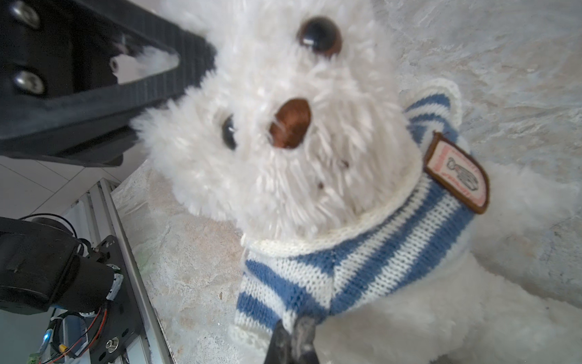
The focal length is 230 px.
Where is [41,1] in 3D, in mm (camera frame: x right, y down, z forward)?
(-89, -60, 85)

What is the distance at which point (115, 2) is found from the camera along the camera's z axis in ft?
0.289

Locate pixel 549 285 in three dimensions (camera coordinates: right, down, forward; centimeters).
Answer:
(20.8, 7.8, 18.4)

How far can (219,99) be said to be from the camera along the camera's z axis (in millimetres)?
88

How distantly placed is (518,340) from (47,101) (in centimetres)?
25.6

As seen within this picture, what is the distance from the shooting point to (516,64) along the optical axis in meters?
0.319

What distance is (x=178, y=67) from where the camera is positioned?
92mm

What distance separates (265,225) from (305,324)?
0.036 m

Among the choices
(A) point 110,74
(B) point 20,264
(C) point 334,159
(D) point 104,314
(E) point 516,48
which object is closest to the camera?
(C) point 334,159

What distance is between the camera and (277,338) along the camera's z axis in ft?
0.254

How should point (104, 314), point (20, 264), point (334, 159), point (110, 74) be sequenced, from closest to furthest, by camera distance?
point (334, 159), point (110, 74), point (20, 264), point (104, 314)

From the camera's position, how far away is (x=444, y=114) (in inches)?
4.80

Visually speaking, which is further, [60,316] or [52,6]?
[60,316]

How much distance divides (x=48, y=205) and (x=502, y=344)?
76.4 cm

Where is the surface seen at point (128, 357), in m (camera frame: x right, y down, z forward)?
(-0.203, 0.205, 0.267)

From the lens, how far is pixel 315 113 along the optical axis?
7.3 cm

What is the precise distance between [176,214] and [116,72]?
29.6 cm

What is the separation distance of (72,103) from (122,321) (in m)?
0.321

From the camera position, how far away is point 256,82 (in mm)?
79

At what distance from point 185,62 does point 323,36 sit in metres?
0.054

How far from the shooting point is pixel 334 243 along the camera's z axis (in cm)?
7.9

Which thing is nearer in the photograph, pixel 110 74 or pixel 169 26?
pixel 169 26

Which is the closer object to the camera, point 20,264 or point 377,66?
point 377,66
